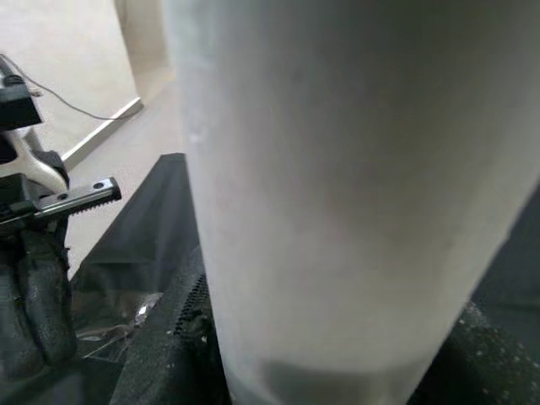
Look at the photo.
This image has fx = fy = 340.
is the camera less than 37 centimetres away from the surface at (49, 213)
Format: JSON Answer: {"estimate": true}
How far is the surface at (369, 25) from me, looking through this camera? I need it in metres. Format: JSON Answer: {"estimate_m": 0.033}
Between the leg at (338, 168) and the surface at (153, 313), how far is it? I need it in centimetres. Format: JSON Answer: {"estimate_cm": 4.5}
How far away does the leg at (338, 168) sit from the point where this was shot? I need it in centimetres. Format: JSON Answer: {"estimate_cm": 4.0}
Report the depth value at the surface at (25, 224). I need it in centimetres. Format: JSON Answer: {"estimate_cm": 17.5}
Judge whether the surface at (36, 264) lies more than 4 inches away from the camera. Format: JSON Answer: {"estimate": true}
